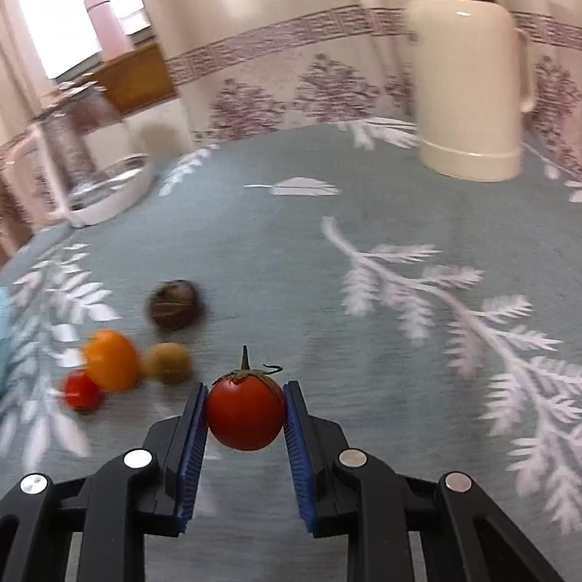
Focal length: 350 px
Would swinging the camera left bring the red fruit at pixel (82, 393) closer to the middle of the image? Answer: yes
If the robot visits the red fruit at pixel (82, 393) first and then the dark brown fruit at pixel (173, 306), which way does it travel between them, right or left? Answer: right
